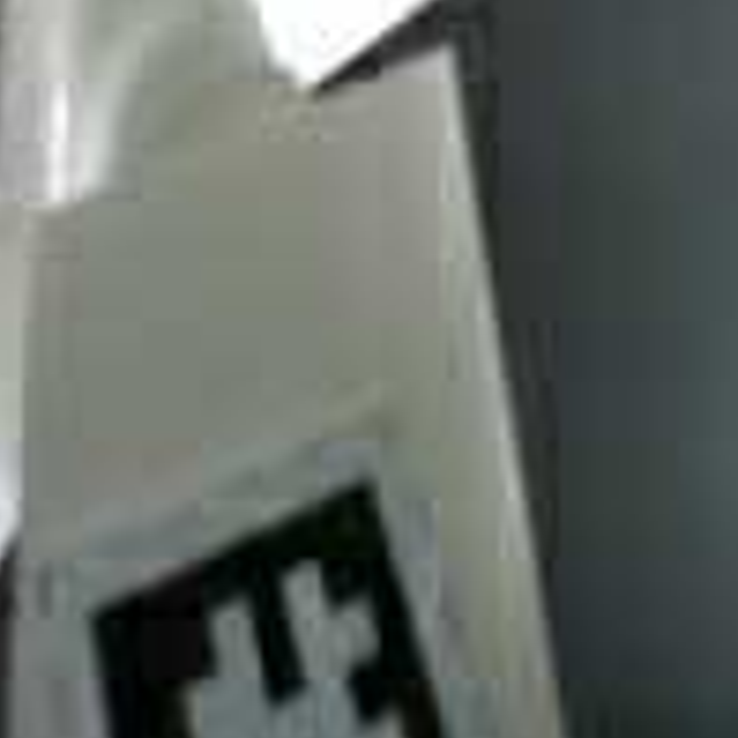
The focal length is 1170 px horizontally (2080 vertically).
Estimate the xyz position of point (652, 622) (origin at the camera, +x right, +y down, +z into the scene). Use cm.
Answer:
(8.1, 4.1, 35.8)

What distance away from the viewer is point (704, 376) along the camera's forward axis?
1.040 feet

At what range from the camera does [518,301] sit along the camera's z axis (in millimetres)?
282

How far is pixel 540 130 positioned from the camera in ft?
0.859

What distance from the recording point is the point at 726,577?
0.361m

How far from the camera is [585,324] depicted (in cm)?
29.4

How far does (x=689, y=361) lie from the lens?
31.3cm

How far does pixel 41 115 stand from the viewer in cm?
13.9

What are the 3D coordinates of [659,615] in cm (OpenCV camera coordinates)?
(8.3, 4.0, 35.8)

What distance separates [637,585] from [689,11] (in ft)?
0.378

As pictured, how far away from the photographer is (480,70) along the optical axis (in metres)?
0.249

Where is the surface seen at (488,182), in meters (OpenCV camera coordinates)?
(0.026, -0.023, 0.263)

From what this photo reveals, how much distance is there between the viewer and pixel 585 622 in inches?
13.66
